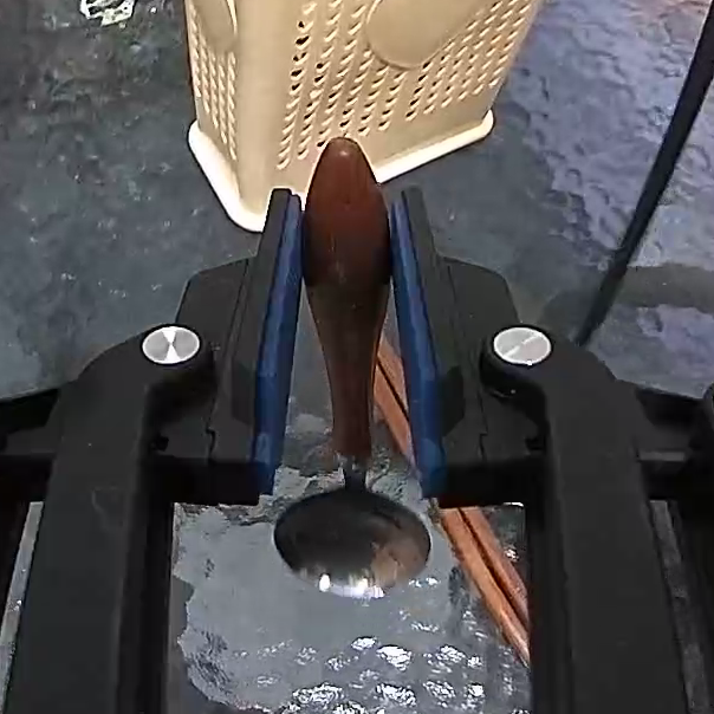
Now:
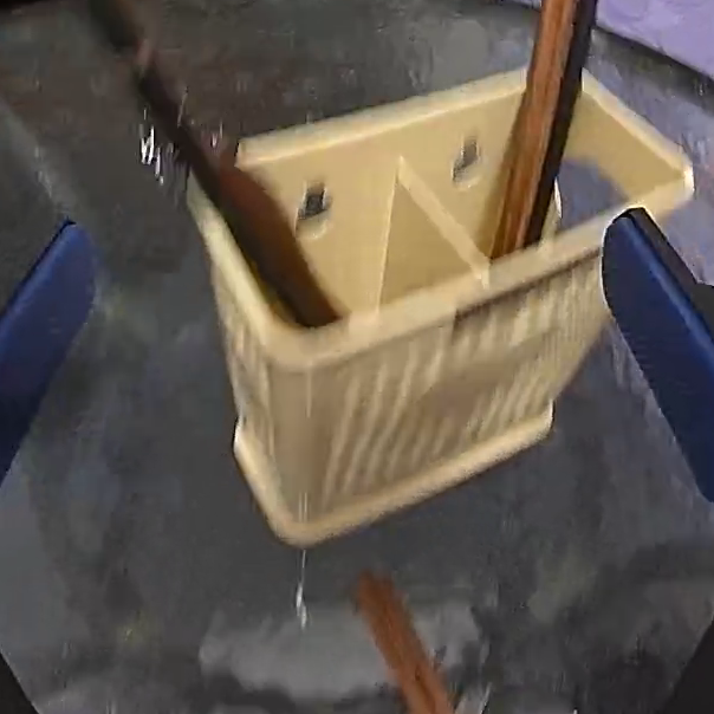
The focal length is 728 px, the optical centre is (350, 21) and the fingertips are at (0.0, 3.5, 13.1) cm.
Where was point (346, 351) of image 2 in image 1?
out of view
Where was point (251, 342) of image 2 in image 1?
out of view
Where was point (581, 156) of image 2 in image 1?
out of view
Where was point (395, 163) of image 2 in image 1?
out of view
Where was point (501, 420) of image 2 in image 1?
[447, 98]
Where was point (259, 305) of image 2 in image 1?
out of view
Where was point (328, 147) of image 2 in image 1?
out of view
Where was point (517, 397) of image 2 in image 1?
[463, 65]
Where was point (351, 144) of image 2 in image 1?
out of view
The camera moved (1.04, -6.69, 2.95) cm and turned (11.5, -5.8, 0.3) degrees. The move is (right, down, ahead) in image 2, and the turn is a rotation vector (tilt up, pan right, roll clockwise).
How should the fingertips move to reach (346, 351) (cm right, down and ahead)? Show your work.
Same point in image 1: out of view, so can't triangulate
Estimated depth ≈ 15.6 cm
Right of the camera ≈ -0.1 cm
Down from the camera ≈ 7.6 cm
Offset = (right, down, depth) - fingertips = (-0.1, 7.6, 15.6) - (0.0, 3.5, 13.1) = (-0.1, 4.1, 2.5) cm
Between the fingers? no
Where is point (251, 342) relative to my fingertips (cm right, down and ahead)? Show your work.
Same point in image 1: out of view, so can't triangulate
Estimated depth ≈ 17.6 cm
Right of the camera ≈ -2.6 cm
Down from the camera ≈ 8.4 cm
Offset = (right, down, depth) - fingertips = (-2.6, 8.4, 17.6) - (0.0, 3.5, 13.1) = (-2.6, 4.9, 4.5) cm
Between the fingers? no
